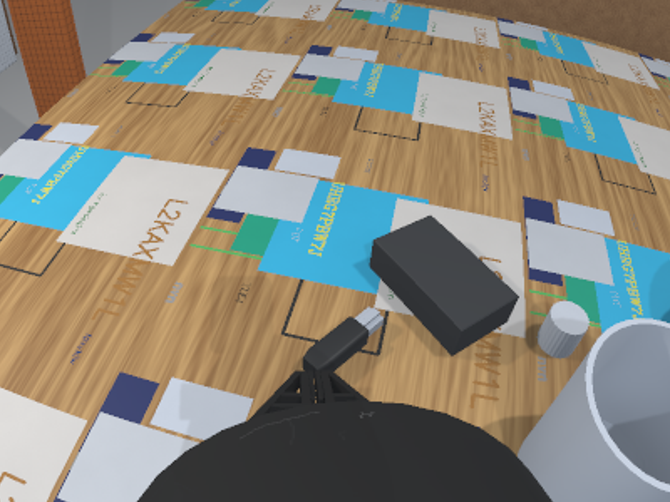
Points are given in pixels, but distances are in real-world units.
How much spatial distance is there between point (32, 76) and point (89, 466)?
3.906 feet

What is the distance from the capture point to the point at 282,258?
350 mm

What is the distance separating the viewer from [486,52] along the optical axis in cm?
62.1

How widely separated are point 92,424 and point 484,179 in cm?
33.7

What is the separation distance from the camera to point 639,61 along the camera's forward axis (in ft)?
2.22

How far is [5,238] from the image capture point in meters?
0.35

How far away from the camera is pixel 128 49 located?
0.59 metres

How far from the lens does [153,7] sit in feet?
8.18

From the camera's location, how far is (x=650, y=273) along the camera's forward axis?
36.2 cm

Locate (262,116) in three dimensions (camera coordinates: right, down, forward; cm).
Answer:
(-6.5, -12.3, 47.8)

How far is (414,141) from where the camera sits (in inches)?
18.12

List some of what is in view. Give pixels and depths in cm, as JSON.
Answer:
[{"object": "plug", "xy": [342, 342], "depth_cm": 28.8}, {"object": "cap", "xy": [563, 328], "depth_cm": 29.1}, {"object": "box", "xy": [443, 283], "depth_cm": 30.8}, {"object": "mug", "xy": [657, 429], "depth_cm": 24.2}]

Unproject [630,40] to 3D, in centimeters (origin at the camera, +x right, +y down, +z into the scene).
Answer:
(45.0, -31.6, 69.4)

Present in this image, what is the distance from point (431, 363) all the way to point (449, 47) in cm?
45.7
